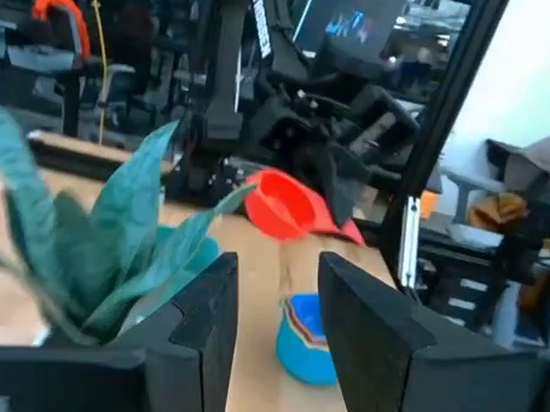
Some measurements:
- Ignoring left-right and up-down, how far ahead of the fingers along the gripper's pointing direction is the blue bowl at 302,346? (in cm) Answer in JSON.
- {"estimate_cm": 21.7}
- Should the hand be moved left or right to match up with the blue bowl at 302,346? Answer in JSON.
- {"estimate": "right"}
